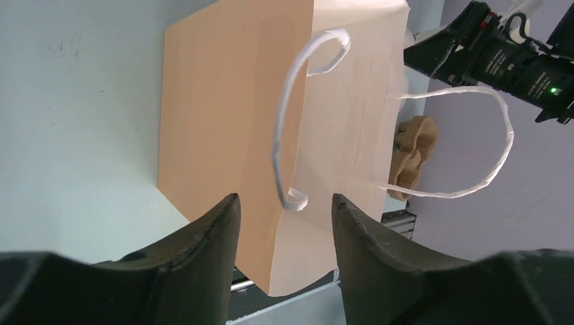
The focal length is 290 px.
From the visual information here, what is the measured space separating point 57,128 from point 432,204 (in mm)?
906

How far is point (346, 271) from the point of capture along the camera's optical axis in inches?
4.23

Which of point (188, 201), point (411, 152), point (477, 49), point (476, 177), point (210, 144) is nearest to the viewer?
point (210, 144)

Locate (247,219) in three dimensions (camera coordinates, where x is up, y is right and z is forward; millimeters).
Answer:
(-41, -30, 211)

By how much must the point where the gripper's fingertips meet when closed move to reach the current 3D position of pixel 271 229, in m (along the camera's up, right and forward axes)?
(-0.025, -0.010, 0.040)

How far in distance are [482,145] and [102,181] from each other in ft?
2.828

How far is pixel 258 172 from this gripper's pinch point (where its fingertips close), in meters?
0.055

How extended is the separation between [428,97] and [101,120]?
85.9 centimetres

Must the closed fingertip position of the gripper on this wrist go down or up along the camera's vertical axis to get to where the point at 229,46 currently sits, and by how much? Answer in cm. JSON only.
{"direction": "up", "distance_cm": 11.0}

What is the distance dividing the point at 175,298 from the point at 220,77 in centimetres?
20.7

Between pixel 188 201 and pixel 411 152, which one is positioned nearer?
pixel 188 201

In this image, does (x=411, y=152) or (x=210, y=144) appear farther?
(x=411, y=152)

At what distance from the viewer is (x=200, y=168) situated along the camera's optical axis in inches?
10.84

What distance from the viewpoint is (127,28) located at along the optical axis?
33.8 cm

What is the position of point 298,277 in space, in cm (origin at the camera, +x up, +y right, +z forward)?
(-8.3, 0.7, 21.1)

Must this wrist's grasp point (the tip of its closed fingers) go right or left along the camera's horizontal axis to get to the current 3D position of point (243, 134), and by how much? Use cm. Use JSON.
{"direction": "left", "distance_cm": 3.2}

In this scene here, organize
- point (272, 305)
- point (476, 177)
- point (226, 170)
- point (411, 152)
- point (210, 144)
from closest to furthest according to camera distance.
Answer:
point (226, 170) → point (210, 144) → point (272, 305) → point (411, 152) → point (476, 177)

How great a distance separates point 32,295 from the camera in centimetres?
3.1

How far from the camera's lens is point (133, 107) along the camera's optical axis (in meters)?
0.358

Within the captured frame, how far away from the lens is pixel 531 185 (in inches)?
27.42

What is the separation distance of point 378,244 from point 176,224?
39.6 centimetres

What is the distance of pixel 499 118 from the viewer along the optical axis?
2.447 feet

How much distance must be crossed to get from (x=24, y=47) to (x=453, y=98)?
919mm

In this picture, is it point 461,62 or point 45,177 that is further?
point 461,62

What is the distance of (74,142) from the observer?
0.327 metres

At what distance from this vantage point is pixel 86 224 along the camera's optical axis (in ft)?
1.150

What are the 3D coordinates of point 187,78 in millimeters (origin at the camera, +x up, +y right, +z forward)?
(87, -103, 296)
